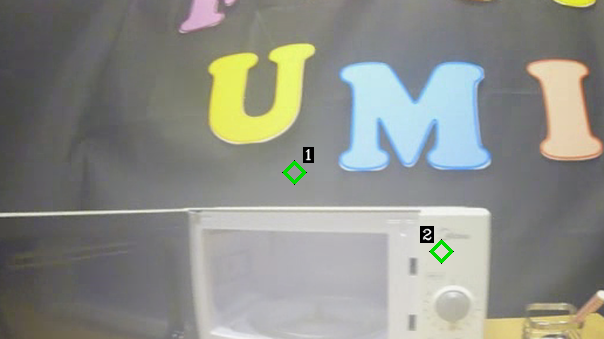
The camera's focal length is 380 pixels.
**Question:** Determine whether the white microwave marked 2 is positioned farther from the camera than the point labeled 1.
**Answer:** No

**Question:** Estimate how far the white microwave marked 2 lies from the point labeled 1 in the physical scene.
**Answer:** 23.1 inches

